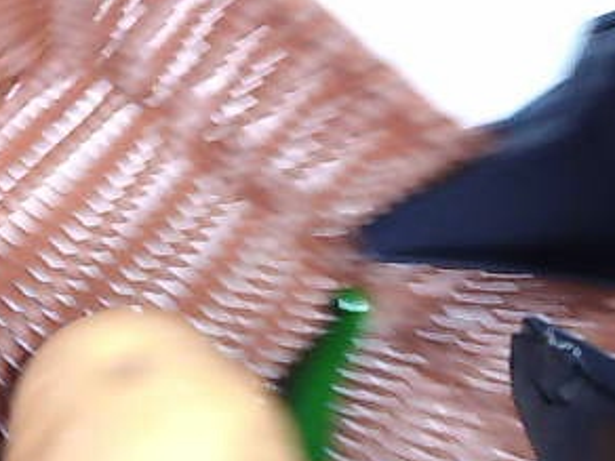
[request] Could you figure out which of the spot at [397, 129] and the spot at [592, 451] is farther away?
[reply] the spot at [397, 129]
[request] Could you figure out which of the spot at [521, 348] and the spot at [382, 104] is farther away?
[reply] the spot at [382, 104]
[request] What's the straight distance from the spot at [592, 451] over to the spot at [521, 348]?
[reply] 18mm
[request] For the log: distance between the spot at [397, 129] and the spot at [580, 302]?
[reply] 73mm
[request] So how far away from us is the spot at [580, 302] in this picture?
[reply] 294mm
